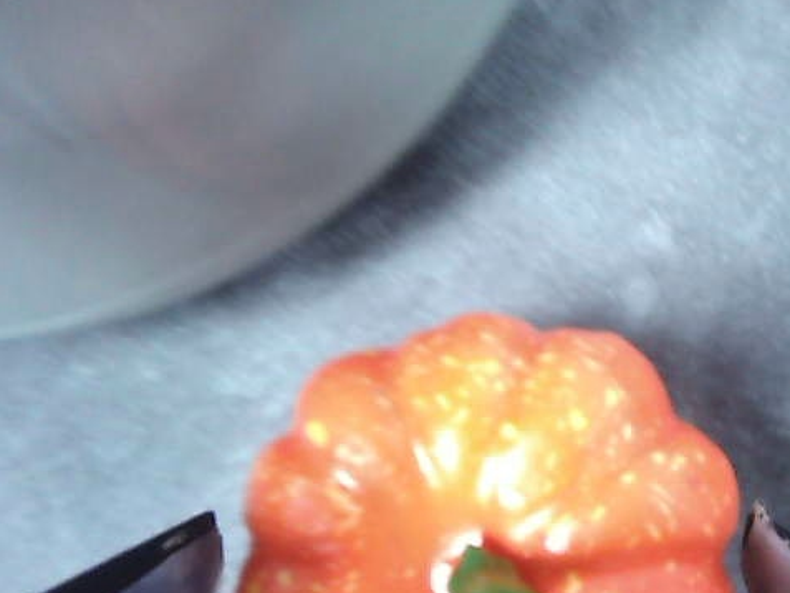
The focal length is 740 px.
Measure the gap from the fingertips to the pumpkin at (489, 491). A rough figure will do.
About 3 centimeters.

